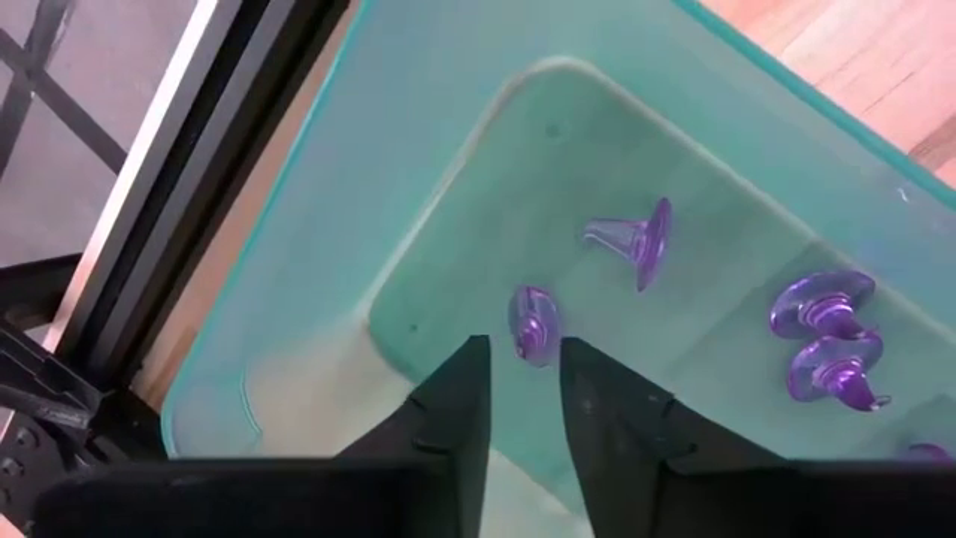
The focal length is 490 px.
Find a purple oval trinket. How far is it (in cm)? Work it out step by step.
Location: (814, 307)
Edges: (822, 272), (822, 334)
Size in the image = 334 − 272 = 62 px
True size ≈ 1.6 cm
Distance from the camera = focal length × true size ÷ size in the image = 490 × 1.6 ÷ 62 = 12.6 cm
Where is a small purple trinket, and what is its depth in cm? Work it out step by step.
Location: (635, 238)
Edges: (618, 253), (669, 202)
Size in the image = √((669 − 618)² + (253 − 202)²) = 72 px
True size ≈ 1.8 cm
Distance from the camera = focal length × true size ÷ size in the image = 490 × 1.8 ÷ 72 = 12.2 cm
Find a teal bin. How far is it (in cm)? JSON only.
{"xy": [516, 118], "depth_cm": 12.8}
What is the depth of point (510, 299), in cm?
14.2
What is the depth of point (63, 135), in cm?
122.0
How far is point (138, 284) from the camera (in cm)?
15.6
